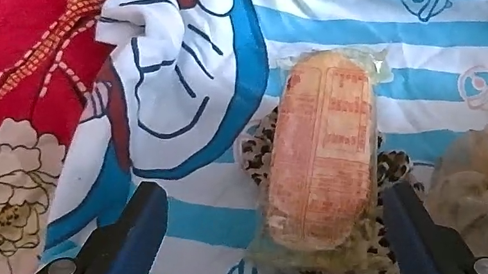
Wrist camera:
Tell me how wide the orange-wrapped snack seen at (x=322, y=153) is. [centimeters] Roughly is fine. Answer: 4 centimeters or so.
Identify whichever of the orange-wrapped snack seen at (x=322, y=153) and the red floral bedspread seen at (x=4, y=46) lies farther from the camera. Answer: The red floral bedspread.
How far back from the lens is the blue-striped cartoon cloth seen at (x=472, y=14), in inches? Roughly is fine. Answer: 10 inches, roughly.
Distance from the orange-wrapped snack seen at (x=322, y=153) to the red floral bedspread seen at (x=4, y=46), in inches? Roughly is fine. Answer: 9 inches or so.
